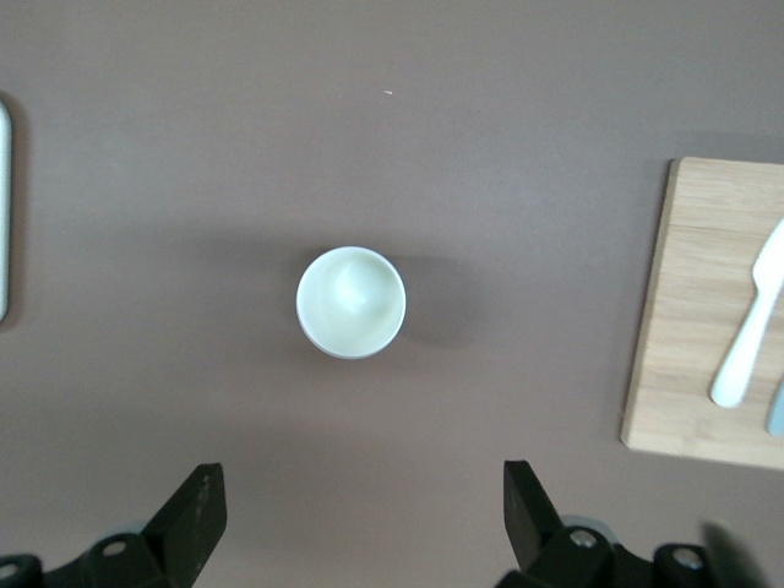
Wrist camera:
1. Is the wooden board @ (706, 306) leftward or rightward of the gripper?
right
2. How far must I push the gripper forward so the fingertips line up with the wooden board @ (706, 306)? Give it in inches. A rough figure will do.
8 inches
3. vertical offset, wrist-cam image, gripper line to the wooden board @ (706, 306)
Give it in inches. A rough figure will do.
1 inch up
